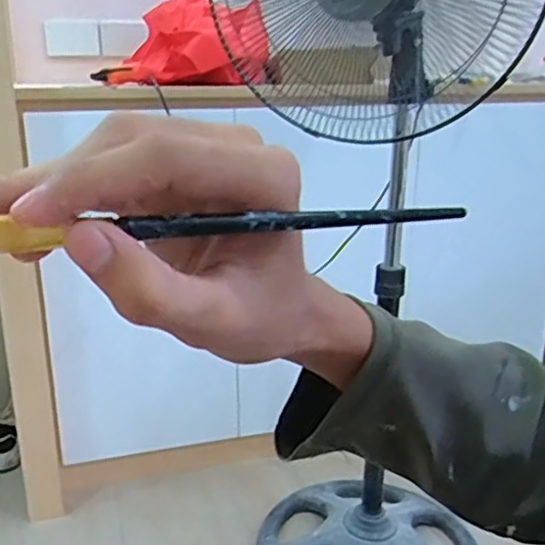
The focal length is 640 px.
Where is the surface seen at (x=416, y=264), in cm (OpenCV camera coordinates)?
(40.2, -2.1, 179.8)

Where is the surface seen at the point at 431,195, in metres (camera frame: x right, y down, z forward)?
(0.382, -0.184, 1.556)

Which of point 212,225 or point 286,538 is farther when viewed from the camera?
point 286,538

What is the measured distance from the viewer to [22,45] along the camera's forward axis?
138.1 centimetres

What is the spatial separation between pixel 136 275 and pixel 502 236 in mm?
1663

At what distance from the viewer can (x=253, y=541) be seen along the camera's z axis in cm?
116.5

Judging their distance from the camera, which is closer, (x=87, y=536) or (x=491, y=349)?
(x=491, y=349)

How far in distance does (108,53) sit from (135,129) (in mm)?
1354

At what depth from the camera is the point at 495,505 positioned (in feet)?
1.128

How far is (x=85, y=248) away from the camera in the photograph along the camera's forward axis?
182mm

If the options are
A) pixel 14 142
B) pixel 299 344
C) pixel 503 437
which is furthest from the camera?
pixel 14 142

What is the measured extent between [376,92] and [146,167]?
3.996 ft

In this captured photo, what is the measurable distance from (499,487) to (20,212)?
0.283 meters

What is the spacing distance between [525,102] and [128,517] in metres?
1.150

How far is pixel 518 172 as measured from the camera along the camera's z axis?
1533 millimetres

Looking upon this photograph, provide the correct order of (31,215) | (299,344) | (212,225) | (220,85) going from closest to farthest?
1. (31,215)
2. (212,225)
3. (299,344)
4. (220,85)

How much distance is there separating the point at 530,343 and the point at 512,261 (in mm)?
315

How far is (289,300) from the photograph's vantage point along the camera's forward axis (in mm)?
237

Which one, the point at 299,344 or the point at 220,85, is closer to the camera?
the point at 299,344

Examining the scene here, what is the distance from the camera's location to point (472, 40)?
44.01 inches

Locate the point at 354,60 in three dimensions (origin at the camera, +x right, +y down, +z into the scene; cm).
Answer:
(16.0, -41.2, 125.9)

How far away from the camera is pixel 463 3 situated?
1000 millimetres

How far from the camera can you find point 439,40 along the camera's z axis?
3.766 feet
